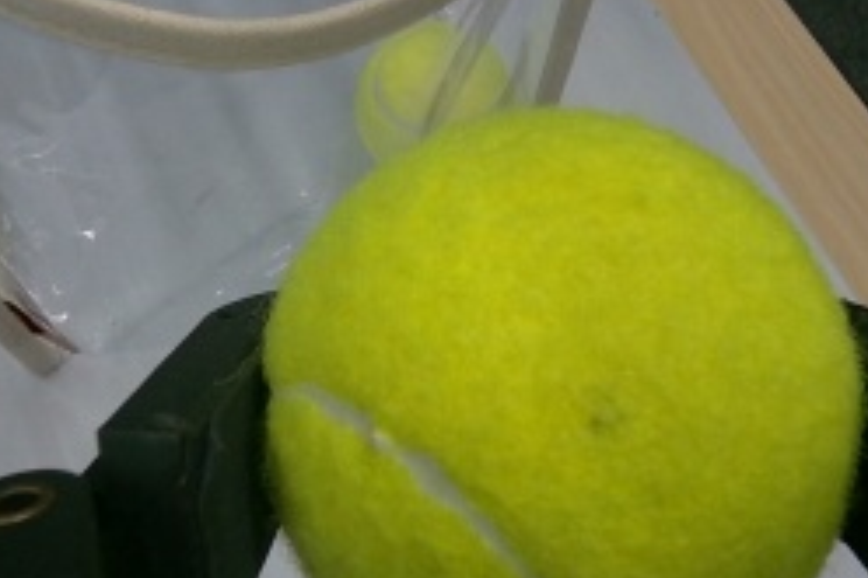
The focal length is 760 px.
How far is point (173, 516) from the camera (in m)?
0.067
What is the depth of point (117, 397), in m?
0.299
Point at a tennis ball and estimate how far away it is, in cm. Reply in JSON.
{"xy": [565, 369], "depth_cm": 6.6}
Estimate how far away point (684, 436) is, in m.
0.066
